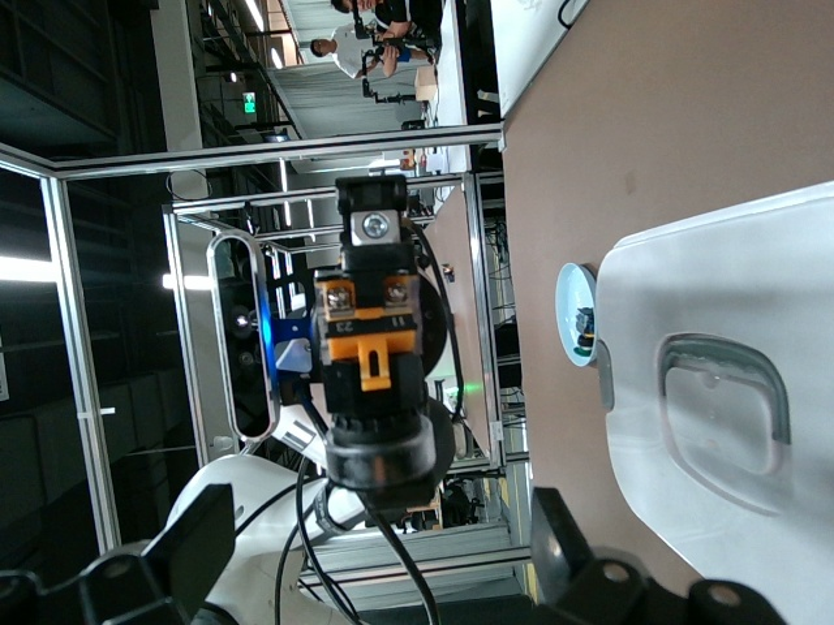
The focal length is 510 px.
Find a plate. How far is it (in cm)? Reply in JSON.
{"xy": [575, 283], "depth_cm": 87.5}
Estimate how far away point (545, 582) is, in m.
0.127
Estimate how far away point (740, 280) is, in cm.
25.7
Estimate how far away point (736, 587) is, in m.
0.096
